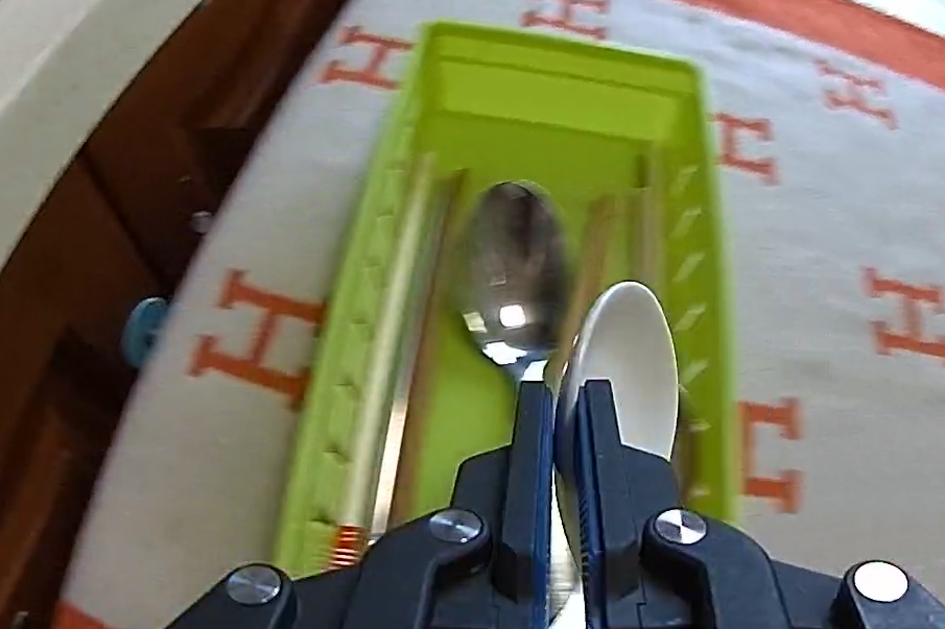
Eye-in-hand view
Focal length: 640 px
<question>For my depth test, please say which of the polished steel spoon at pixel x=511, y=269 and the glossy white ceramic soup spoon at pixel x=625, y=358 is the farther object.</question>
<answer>polished steel spoon</answer>
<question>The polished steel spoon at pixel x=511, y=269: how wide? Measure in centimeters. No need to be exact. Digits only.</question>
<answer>4</answer>
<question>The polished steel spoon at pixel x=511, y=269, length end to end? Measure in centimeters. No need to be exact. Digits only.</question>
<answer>7</answer>
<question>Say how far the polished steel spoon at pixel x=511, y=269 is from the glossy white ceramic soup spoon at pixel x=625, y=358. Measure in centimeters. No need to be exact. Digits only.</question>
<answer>7</answer>
